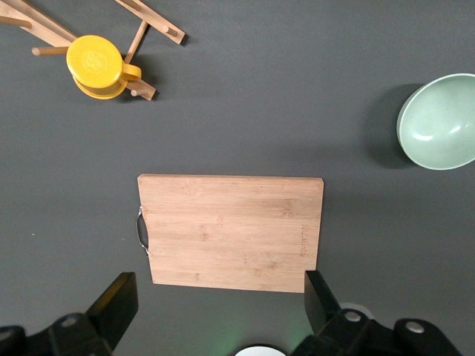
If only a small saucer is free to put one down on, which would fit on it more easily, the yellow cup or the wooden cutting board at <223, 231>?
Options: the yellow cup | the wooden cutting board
the yellow cup
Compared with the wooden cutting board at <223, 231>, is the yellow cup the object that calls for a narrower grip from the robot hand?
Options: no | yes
yes
